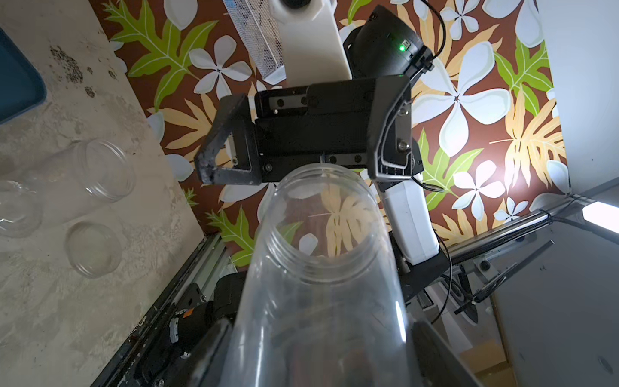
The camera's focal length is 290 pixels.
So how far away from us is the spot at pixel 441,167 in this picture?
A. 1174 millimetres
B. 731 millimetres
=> B
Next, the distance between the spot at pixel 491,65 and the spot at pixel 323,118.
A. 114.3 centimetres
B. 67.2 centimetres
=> B
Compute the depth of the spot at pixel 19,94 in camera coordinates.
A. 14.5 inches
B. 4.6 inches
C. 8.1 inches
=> A
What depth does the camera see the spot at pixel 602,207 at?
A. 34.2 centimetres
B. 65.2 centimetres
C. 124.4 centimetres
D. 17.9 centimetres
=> B
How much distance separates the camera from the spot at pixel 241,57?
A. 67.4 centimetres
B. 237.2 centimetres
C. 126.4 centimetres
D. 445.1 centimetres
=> A
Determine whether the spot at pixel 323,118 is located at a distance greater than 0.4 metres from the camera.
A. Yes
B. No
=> B
